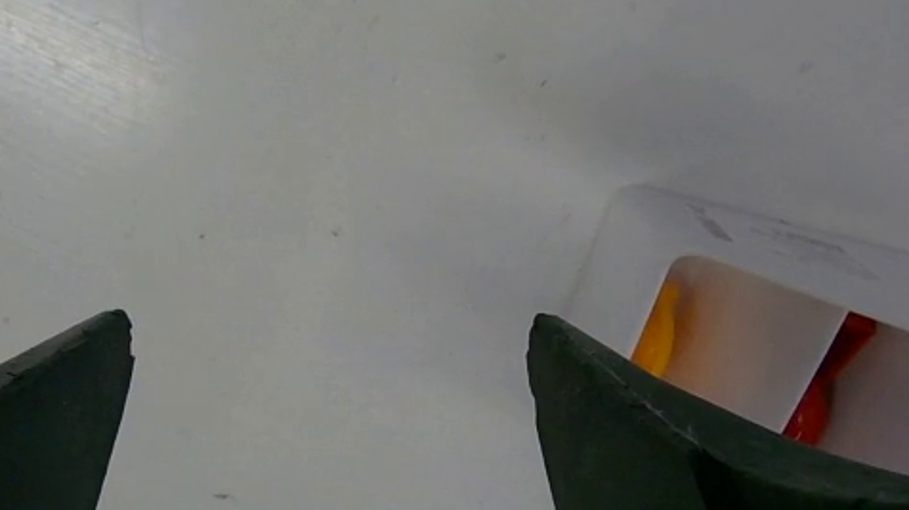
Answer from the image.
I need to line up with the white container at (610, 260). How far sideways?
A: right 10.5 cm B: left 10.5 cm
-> A
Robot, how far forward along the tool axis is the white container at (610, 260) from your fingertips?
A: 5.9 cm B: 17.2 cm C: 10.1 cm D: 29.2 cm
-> C
